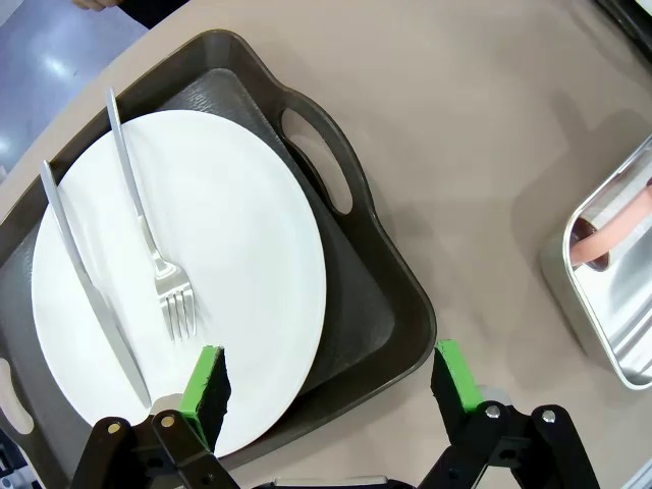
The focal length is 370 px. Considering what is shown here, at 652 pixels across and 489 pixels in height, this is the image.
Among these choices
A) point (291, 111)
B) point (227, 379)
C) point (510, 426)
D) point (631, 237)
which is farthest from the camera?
point (291, 111)

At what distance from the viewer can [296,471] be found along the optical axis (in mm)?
231

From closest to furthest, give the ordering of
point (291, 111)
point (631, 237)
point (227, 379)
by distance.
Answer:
point (227, 379) < point (631, 237) < point (291, 111)

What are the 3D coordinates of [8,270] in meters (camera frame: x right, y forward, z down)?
(-0.327, 0.282, 0.021)

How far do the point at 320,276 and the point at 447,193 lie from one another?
10.4 cm

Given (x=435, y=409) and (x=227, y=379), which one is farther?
(x=435, y=409)

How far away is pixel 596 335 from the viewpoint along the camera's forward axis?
0.171 m

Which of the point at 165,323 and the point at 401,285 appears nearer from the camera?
the point at 401,285

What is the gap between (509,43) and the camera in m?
0.245

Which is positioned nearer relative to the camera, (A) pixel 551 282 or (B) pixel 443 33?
(A) pixel 551 282

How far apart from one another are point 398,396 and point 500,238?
0.126 metres

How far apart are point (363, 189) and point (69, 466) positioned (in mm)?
367

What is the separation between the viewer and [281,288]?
225mm

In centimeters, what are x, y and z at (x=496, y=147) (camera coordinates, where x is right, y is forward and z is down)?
(12.3, 23.8, -7.3)

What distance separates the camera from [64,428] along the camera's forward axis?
257 mm

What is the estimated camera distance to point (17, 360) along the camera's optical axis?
0.889ft

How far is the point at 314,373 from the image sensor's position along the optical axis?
23.4cm

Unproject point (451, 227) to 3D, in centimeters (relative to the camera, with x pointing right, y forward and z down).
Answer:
(8.4, 23.7, -1.5)

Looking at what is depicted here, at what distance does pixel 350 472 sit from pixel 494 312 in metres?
0.148

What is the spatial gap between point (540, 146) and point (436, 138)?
82 mm

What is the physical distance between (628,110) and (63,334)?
517mm

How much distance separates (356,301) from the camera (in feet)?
0.776

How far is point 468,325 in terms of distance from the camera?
8.99 inches
